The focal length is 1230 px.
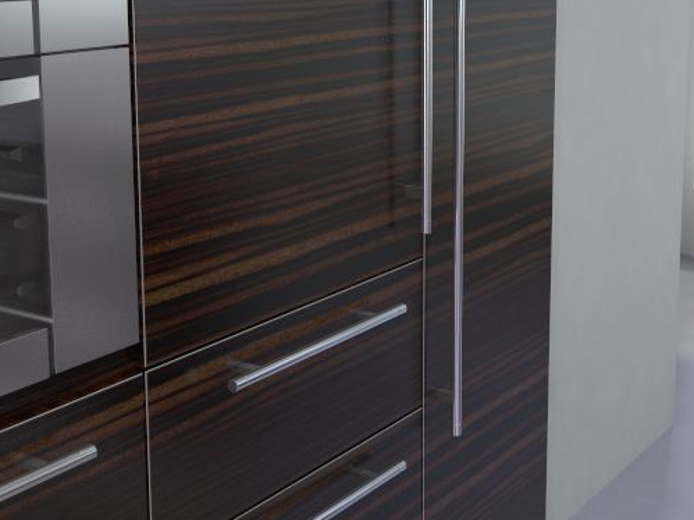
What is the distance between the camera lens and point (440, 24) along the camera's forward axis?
2.34 meters

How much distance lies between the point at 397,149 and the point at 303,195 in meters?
0.30

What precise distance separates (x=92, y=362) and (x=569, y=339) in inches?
70.9

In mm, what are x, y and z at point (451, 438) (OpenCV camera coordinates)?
(210, 363, 2591)

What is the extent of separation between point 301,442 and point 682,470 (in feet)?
6.24

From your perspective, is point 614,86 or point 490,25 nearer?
point 490,25

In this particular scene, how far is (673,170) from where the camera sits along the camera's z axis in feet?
12.4

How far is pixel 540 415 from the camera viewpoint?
2.97m

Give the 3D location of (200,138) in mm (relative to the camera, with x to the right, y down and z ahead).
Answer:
(-213, -177, 1783)

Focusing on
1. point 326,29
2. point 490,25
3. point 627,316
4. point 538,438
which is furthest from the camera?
point 627,316

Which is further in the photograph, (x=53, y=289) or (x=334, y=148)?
(x=334, y=148)

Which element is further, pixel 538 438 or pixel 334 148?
pixel 538 438

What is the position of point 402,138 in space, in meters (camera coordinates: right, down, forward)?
(0.10, -0.22, 2.27)

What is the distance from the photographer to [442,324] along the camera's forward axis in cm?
250

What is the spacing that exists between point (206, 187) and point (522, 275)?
45.5 inches

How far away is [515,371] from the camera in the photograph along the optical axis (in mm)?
2820

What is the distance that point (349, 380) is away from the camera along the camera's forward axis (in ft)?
7.30

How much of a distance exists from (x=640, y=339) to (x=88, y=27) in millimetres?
2487

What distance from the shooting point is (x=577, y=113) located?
3.11 meters

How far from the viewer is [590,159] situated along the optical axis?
10.5ft

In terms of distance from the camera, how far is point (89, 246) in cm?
162

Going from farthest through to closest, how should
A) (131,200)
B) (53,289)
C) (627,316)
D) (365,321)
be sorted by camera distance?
(627,316) > (365,321) > (131,200) > (53,289)

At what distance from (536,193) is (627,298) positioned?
88 centimetres
